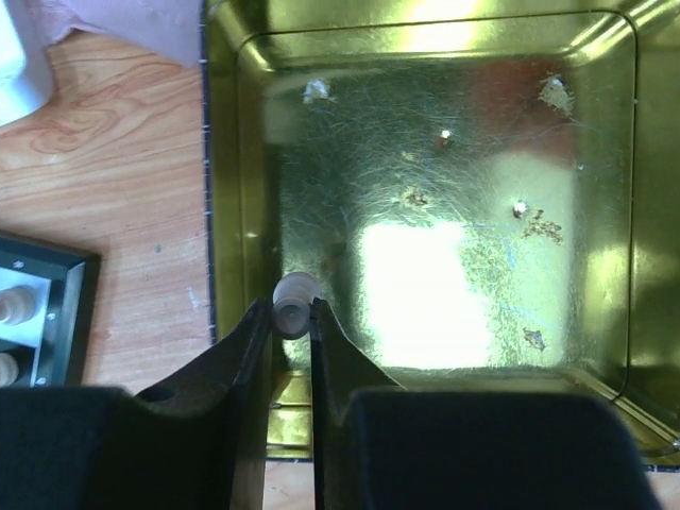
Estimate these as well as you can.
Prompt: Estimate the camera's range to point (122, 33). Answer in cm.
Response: 17.1 centimeters

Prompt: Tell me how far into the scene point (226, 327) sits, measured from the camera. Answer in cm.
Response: 17.1 centimeters

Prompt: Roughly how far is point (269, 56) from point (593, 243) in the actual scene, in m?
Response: 0.164 meters

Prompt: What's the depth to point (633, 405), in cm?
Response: 19.9 centimeters

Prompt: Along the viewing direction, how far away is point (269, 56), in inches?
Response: 7.9 inches

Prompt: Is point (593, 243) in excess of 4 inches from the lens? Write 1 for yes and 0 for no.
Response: 1

